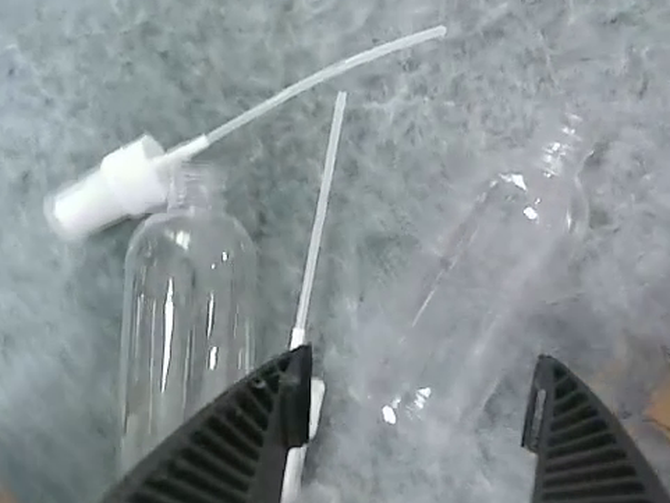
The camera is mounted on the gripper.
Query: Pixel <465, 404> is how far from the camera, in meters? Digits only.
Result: 0.223
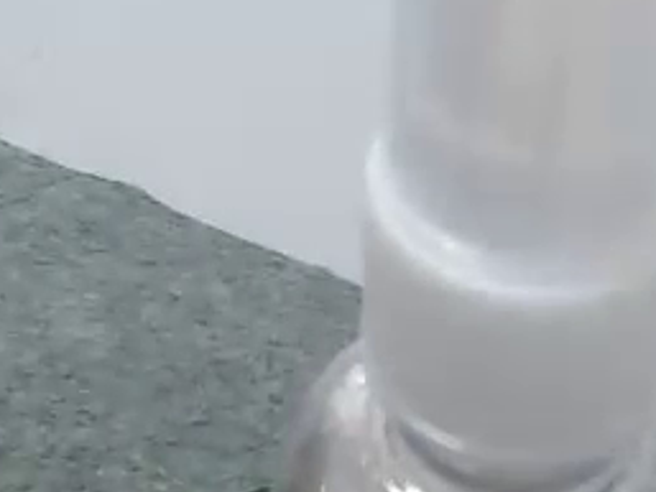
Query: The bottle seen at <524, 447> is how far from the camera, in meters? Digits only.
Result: 0.107
